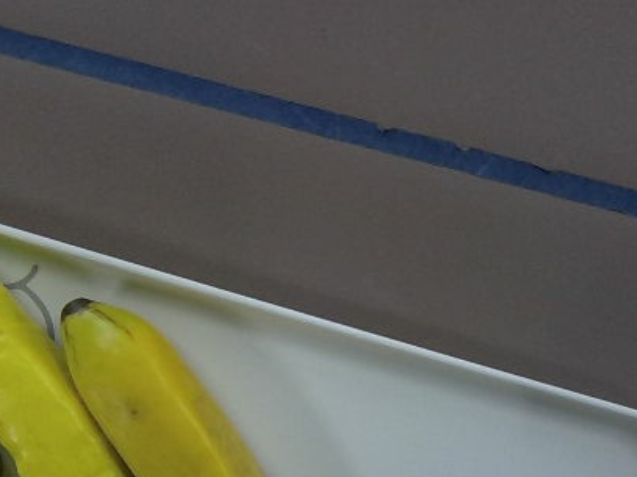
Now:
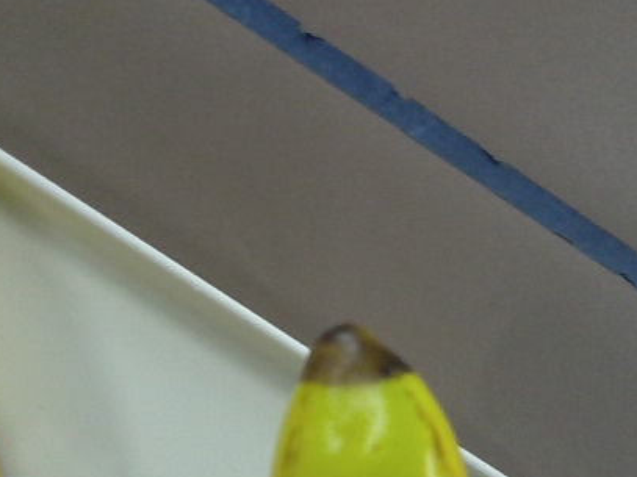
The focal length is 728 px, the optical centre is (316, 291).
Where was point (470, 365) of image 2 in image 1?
[566, 326]
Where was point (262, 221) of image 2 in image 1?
[389, 271]
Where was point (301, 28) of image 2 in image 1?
[379, 127]
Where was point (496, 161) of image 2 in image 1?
[548, 172]
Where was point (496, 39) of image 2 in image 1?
[524, 79]
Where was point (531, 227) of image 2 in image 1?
[588, 211]
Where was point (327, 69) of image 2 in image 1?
[405, 149]
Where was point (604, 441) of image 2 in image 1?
out of view
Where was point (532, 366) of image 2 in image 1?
[615, 313]
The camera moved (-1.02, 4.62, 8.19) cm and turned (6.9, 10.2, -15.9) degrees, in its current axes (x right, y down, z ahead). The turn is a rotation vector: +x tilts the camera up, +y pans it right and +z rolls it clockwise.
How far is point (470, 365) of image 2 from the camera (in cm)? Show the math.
Match in image 1: (566, 326)
Lens distortion: small
With the camera's turn undone = (566, 326) rotated by (-6.9, -10.2, 15.9) degrees = (402, 459)
Parallax in y = 459 − 365 = 94 px
Pixels from centre = 459 − 291 = 168 px
Depth = (focal length × move down − pixels from centre × move ahead) ÷ parallax = (728 × 4.62 − 168 × 8.19) ÷ 94 = (3363.36 − 1375.92) ÷ 94 = 1987.44 ÷ 94 = 21.1 cm
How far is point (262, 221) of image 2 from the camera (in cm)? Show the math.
Match in image 1: (389, 271)
Lens distortion: small
With the camera's turn undone = (389, 271) rotated by (-6.9, -10.2, 15.9) degrees = (251, 361)
Parallax in y = 361 − 221 = 140 px
Pixels from centre = 361 − 291 = 70 px
Depth = (focal length × move down − pixels from centre × move ahead) ÷ parallax = (728 × 4.62 − 70 × 8.19) ÷ 140 = (3363.36 − 573.3) ÷ 140 = 2790.06 ÷ 140 = 19.9 cm
